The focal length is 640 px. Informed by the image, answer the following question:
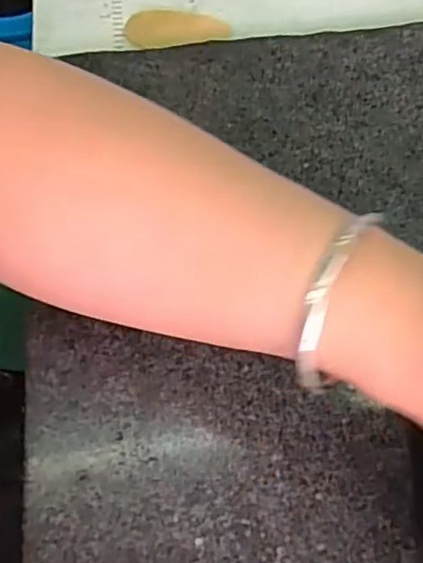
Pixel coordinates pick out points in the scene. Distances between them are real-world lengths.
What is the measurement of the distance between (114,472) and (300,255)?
14.0 cm

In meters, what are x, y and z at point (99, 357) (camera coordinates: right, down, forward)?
(-0.051, 0.035, 0.304)

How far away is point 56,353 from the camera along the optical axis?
30.5cm

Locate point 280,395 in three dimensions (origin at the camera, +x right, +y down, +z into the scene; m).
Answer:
(0.032, 0.052, 0.299)

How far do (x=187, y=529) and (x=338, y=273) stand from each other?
141 mm

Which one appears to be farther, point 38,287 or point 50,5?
point 50,5

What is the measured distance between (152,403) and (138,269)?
9.5 centimetres

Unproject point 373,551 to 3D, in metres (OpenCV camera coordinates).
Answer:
(0.068, 0.111, 0.274)

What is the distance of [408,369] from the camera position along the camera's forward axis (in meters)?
0.18

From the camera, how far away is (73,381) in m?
0.30

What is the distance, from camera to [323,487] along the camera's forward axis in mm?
284

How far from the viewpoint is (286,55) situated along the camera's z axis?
37.9 cm

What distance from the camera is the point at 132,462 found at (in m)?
0.29

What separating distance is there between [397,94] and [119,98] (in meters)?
0.20

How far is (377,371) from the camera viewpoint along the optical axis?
0.622ft

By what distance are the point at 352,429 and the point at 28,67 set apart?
20.4 centimetres

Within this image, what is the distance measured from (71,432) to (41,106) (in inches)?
5.61

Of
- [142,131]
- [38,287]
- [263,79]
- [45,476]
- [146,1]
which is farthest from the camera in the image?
[146,1]

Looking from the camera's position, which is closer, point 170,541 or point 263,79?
point 170,541

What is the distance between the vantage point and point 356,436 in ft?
0.96

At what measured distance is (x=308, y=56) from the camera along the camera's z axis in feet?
1.25

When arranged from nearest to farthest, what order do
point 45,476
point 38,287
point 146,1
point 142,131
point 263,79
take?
point 142,131 < point 38,287 < point 45,476 < point 263,79 < point 146,1

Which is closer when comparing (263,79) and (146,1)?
(263,79)
